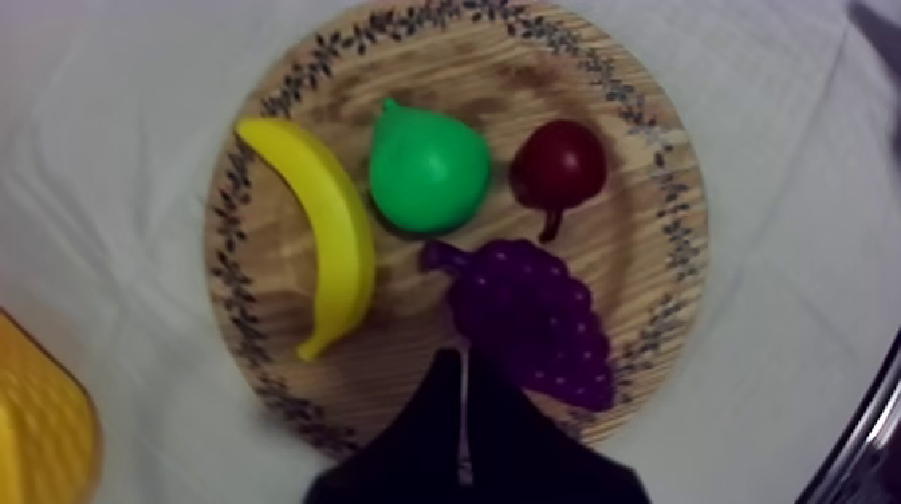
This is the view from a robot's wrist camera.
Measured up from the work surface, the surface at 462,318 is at 3.8 cm.
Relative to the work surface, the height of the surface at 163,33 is 0.0 cm.
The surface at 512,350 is 4.9 cm above the work surface.
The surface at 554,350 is 4.9 cm above the work surface.
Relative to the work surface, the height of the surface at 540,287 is 5.0 cm.
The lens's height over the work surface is 32.0 cm.
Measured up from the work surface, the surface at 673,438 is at 0.0 cm.
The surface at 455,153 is 6.0 cm above the work surface.
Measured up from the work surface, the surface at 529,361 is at 4.8 cm.
